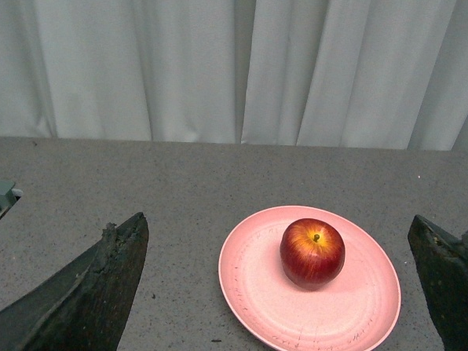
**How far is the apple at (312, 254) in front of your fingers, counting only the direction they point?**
18.2 centimeters.

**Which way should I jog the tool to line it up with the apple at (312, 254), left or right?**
Right.

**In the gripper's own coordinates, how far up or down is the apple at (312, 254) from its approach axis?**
Down by 19.8 centimeters.

